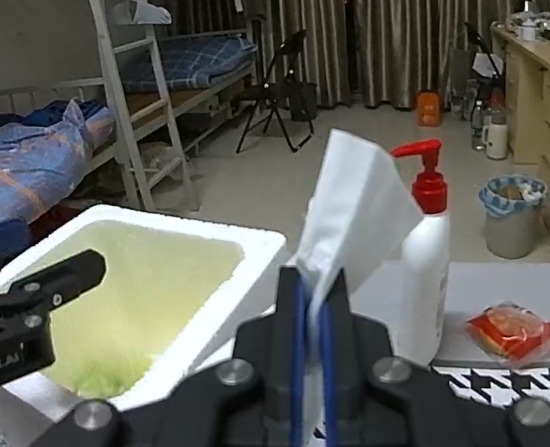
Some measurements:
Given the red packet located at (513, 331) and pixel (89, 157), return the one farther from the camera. pixel (89, 157)
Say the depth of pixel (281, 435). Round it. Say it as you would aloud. seven centimetres
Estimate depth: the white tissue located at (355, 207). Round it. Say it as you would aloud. twelve centimetres
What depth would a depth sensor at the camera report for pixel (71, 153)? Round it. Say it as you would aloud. one hundred fifty-two centimetres
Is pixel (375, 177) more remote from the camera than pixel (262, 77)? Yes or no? no
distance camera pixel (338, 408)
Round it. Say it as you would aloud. eight centimetres
